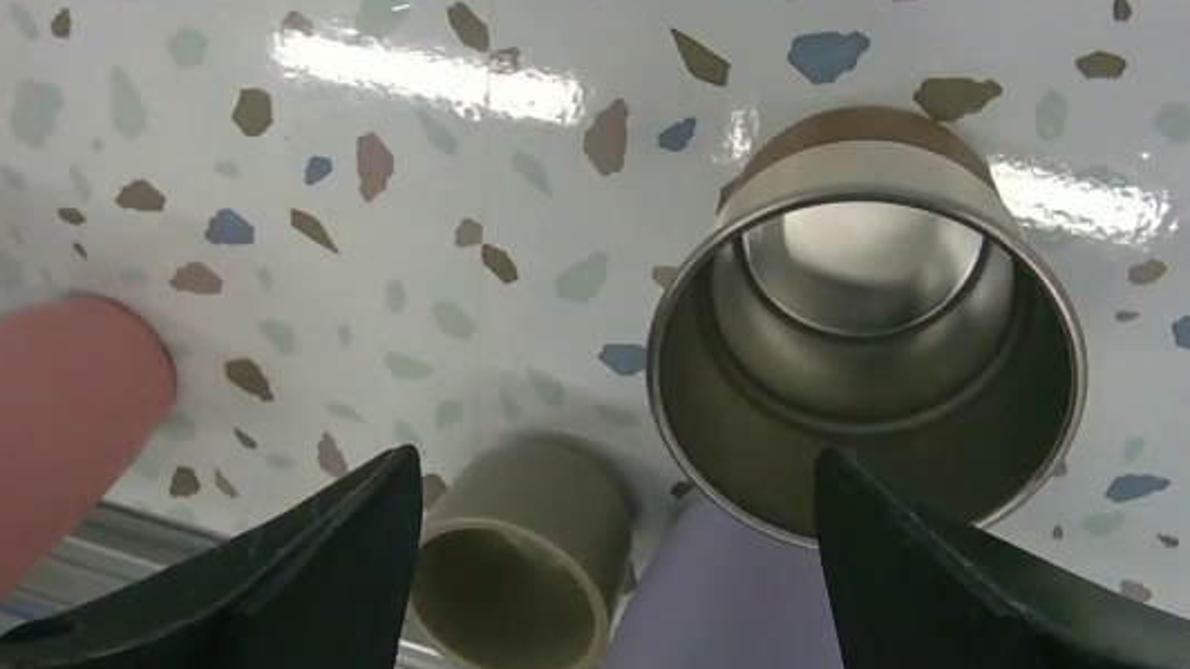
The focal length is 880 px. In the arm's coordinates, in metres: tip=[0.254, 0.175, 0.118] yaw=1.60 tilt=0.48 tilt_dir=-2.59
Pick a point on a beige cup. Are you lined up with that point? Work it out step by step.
Beige cup: pixel (513, 513)
Where the gripper would land: (651, 396)
Error right in the image ≈ -0.047 m
Error up in the image ≈ -0.063 m
Image right, in the arm's axes = (cos(yaw), sin(yaw)) = (cos(1.60), sin(1.60)) = (-0.029, 1.000)
Image up, in the arm's axes = (-sin(yaw), cos(yaw)) = (-1.000, -0.029)
Move = error right × image right + error up × image up = -0.047 × (-0.029, 1.000) + (-0.063) × (-1.000, -0.029) = (0.064, -0.045) m
Target = tip + move = (0.254, 0.175) + (0.064, -0.045) = (0.318, 0.130) m
Length of the move = √(0.064² + (-0.045)²) = 0.078 m
Lined up (within 0.02 m)? 0.078 ≥ 0.02, so no
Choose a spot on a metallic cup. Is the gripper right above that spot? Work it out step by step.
Metallic cup: pixel (866, 307)
Where the gripper would land: (651, 396)
Error right in the image ≈ 0.042 m
Error up in the image ≈ -0.010 m (measured parallel to the ground, though from here the point appears above the landing spot)
Image right, in the arm's axes = (cos(yaw), sin(yaw)) = (cos(1.60), sin(1.60)) = (-0.029, 1.000)
Image up, in the arm's axes = (-sin(yaw), cos(yaw)) = (-1.000, -0.029)
Move = error right × image right + error up × image up = 0.042 × (-0.029, 1.000) + (-0.010) × (-1.000, -0.029) = (0.009, 0.042) m
Target = tip + move = (0.254, 0.175) + (0.009, 0.042) = (0.263, 0.217) m
Length of the move = √(0.009² + 0.042²) = 0.043 m
Lined up (within 0.02 m)? 0.043 ≥ 0.02, so no
